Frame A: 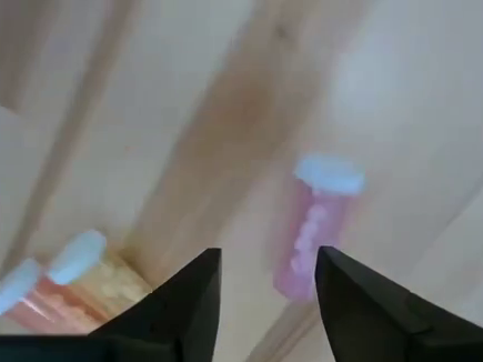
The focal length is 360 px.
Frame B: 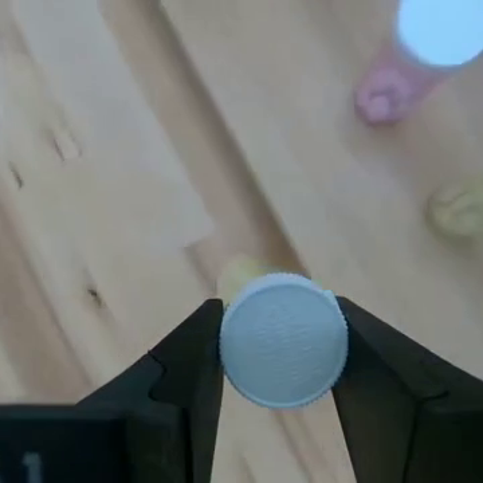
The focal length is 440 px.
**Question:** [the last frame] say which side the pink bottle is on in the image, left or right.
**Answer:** right

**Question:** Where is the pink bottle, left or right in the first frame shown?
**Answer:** right

